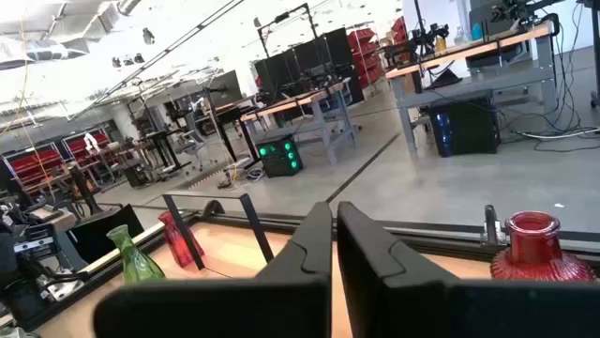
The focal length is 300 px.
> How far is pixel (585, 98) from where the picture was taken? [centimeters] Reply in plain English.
The camera is separated from pixel (585, 98) by 269 centimeters.
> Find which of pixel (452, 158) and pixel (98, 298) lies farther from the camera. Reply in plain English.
As for pixel (452, 158) and pixel (98, 298), the farther away is pixel (452, 158).
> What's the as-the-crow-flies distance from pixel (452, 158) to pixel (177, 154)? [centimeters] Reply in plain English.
The actual distance between pixel (452, 158) and pixel (177, 154) is close to 417 centimeters.
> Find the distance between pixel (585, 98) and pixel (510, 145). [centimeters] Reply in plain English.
Pixel (585, 98) and pixel (510, 145) sit about 91 centimeters from each other.
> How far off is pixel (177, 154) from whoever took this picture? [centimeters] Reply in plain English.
The range from the camera to pixel (177, 154) is 511 centimeters.
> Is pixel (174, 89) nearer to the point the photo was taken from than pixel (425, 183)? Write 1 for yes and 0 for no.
0
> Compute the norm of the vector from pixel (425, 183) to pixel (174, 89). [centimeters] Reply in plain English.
The 3D distance between pixel (425, 183) and pixel (174, 89) comes to 407 centimeters.
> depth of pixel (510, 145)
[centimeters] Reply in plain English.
From where the picture was taken, pixel (510, 145) is about 254 centimeters away.
